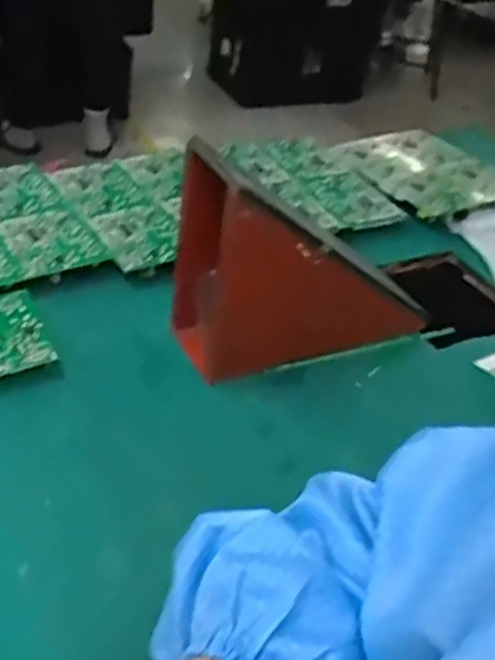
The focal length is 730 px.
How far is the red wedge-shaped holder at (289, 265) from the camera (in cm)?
57.2
